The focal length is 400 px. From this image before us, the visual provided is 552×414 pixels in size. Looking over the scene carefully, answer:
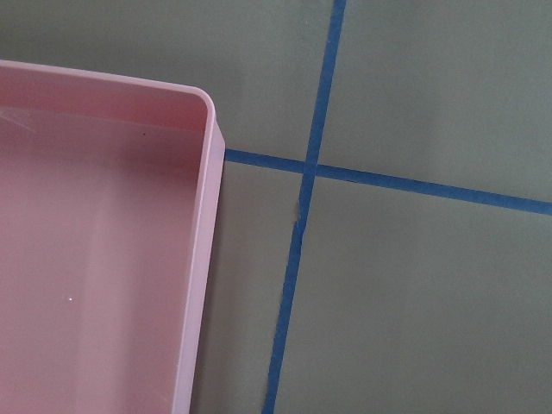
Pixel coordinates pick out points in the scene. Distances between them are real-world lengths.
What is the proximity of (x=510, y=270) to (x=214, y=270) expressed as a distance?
24.6 centimetres

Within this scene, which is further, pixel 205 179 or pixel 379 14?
pixel 379 14

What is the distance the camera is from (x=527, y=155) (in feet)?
1.077

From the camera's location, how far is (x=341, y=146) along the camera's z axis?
1.090ft

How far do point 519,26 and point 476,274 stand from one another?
8.20 inches

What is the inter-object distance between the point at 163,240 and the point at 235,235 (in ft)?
0.199

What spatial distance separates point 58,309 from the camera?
1.106ft

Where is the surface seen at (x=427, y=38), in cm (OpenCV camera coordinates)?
(12.4, -13.8, 32.9)

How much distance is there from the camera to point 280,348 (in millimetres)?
335

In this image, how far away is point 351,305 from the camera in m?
0.333

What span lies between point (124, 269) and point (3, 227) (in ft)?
0.363

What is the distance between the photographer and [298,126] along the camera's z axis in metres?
0.333

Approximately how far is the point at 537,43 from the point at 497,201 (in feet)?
0.441

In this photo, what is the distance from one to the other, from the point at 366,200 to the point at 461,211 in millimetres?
79

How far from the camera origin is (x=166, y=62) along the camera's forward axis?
335 mm

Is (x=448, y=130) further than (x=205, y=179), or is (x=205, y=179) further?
(x=448, y=130)

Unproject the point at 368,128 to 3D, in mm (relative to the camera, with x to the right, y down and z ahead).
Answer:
(76, -64, 332)

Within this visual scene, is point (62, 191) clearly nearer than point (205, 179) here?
No

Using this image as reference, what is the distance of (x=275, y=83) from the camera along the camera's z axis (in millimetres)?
333

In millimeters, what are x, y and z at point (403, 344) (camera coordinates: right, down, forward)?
(105, 116, 332)

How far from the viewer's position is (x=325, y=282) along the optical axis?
0.334 meters
